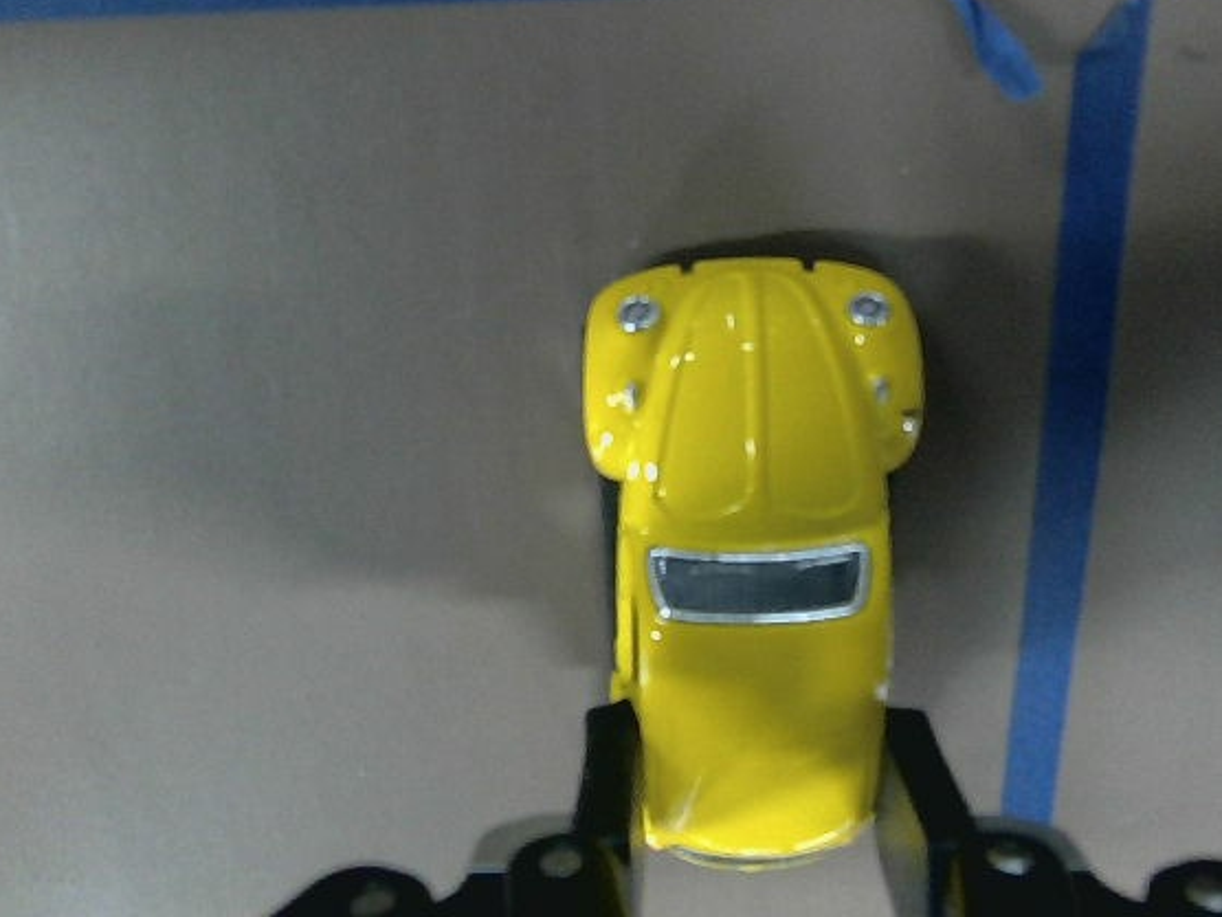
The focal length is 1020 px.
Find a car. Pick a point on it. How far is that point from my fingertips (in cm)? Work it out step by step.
Where the fingertips would meet: at (767, 758), depth ≈ 16.0 cm
Car: at (754, 388), depth ≈ 13.9 cm
Forward = object depth − fingertip depth = 13.9 − 16.0 = -2.1 cm
Right of the fingertips ≈ -0.3 cm
Down from the fingertips ≈ -5.8 cm
Straight-line distance = √(forward² + right² + down²) = √((-2.1)² + (-0.3)² + (-5.8)²) = 6.2 cm
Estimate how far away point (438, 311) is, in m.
0.16
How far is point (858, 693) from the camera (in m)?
0.14
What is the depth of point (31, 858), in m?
0.19
